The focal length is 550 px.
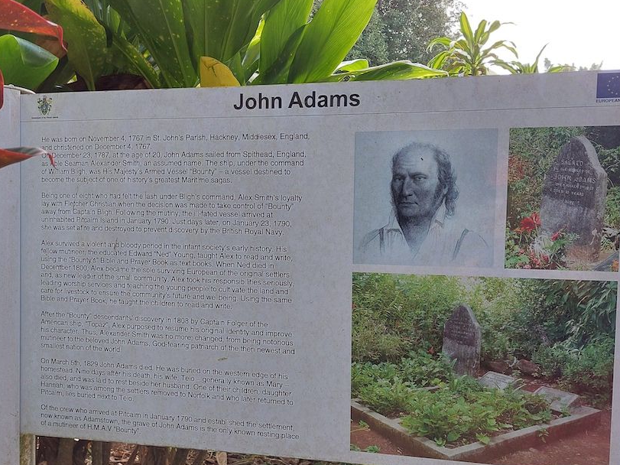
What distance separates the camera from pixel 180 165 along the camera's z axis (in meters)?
0.99

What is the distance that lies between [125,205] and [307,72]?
0.51 metres

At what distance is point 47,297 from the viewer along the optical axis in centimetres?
104

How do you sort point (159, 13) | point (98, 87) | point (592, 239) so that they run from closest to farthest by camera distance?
point (592, 239) < point (159, 13) < point (98, 87)

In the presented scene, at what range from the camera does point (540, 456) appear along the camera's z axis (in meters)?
0.86

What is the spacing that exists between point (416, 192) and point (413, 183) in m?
0.01

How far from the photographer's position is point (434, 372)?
2.90 ft

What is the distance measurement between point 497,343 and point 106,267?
0.69m

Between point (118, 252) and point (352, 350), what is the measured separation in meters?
0.45

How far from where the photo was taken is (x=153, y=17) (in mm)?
1097

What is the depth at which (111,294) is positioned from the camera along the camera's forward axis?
1.01 metres

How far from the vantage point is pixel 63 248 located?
1.04 meters

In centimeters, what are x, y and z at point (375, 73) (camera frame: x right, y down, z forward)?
(15, -37, 131)

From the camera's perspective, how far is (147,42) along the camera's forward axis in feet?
3.86

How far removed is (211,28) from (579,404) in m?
0.96

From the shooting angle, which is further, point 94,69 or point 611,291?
point 94,69

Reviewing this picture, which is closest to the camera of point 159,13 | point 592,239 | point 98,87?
point 592,239

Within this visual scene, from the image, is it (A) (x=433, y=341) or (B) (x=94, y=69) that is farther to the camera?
(B) (x=94, y=69)

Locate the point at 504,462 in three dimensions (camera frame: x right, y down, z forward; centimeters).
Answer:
(32, 37, 87)

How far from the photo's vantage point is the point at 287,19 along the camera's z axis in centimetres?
126

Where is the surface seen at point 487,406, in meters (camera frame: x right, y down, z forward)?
(0.29, 0.28, 0.88)

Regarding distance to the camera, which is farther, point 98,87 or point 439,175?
point 98,87

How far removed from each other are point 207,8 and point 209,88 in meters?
0.21
